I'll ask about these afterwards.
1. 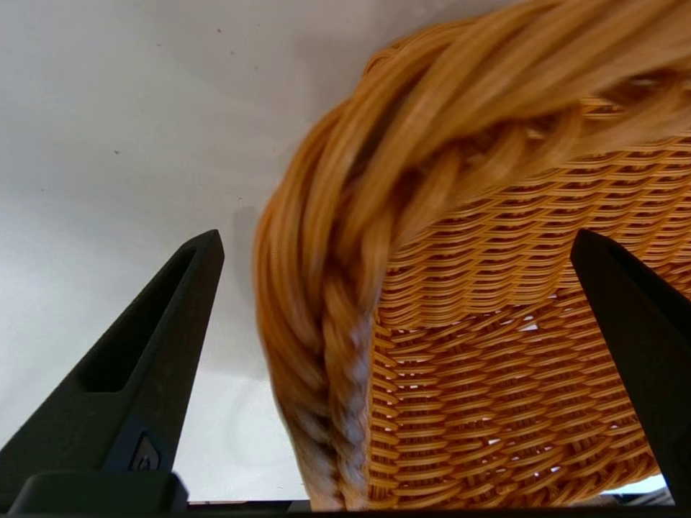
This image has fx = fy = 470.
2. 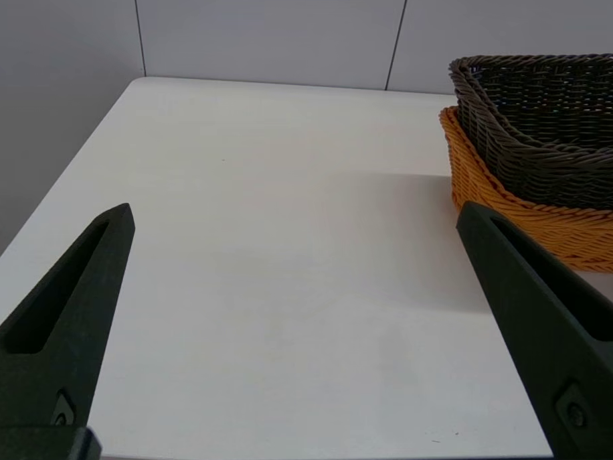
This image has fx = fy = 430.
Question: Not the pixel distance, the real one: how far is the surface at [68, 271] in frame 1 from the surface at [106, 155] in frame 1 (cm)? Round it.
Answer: 5

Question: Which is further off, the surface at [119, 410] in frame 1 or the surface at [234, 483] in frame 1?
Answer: surface at [234, 483] in frame 1

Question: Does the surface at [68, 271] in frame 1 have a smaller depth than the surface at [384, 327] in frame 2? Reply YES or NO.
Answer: YES

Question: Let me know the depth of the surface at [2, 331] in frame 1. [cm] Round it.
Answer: 17

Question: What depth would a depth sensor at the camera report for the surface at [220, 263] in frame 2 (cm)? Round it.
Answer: 39

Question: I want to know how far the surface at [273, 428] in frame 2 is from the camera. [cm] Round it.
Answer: 28

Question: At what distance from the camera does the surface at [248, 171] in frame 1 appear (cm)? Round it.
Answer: 15

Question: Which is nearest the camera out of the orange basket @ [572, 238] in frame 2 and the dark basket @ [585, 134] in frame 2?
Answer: orange basket

